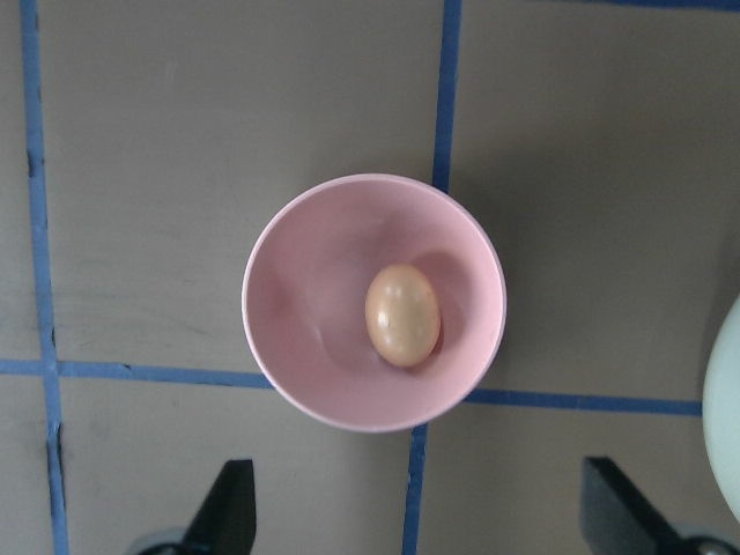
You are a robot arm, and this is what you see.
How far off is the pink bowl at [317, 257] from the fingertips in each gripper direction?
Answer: Left 0.045 metres / up 0.054 metres / forward 0.156 metres
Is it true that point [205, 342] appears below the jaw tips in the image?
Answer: No
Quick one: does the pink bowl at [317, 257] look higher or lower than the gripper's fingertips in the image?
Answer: Higher
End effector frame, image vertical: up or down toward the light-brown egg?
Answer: Up
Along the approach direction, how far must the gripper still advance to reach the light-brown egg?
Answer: 0.135 metres
